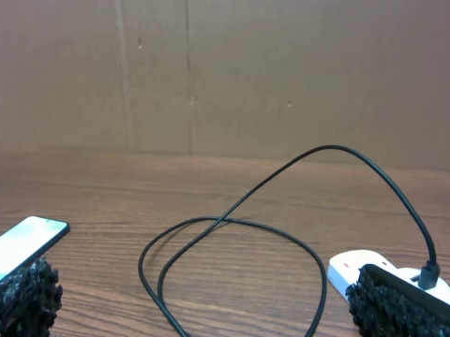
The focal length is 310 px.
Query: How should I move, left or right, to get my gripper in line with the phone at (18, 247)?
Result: Going by the photo, left.
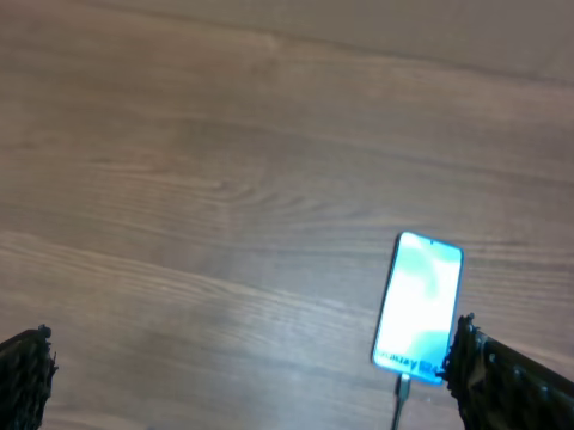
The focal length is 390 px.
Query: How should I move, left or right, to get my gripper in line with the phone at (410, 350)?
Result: Going by the photo, right.
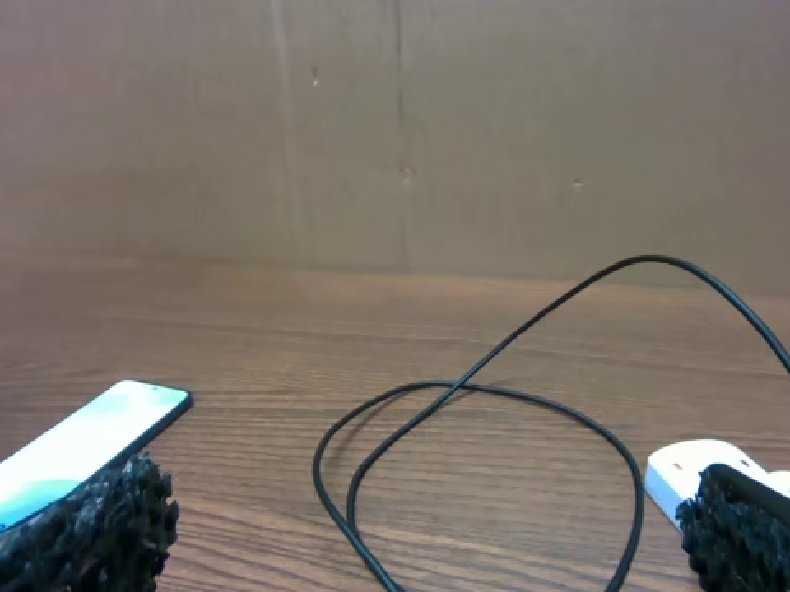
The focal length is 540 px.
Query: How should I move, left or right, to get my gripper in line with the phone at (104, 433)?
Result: Going by the photo, left.
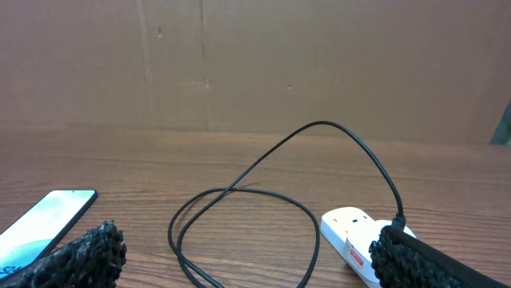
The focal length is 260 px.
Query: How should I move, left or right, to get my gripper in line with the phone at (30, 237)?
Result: Going by the photo, left.
